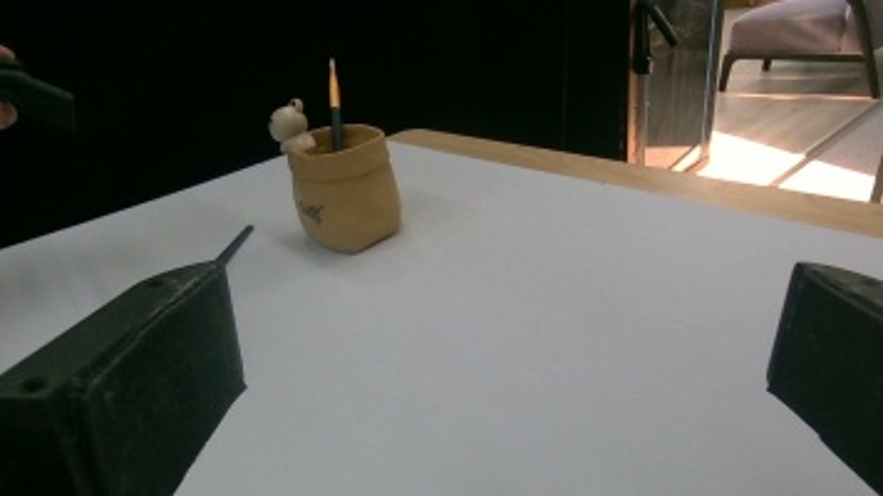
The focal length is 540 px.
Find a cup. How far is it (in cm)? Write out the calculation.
Position in the image: (346, 194)
Edges: (297, 200), (393, 177)
Size in the image = sqrt((393 - 297)^2 + (200 - 177)^2) = 99 px
True size ≈ 7.2 cm
Distance from the camera = focal length * true size / size in the image = 540 * 7.2 / 99 = 39.3 cm
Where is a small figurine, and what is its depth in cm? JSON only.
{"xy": [288, 125], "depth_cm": 37.9}
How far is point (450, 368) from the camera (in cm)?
27.3
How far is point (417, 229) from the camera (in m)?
0.42
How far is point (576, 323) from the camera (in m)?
0.29
